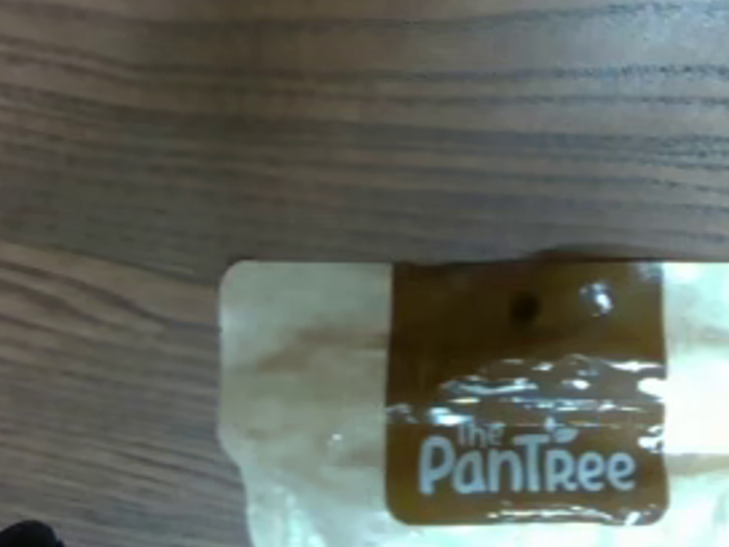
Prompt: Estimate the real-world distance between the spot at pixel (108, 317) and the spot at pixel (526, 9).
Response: 134 millimeters

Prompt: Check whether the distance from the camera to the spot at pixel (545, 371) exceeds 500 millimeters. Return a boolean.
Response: false

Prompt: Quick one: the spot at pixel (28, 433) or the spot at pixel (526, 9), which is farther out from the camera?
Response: the spot at pixel (28, 433)

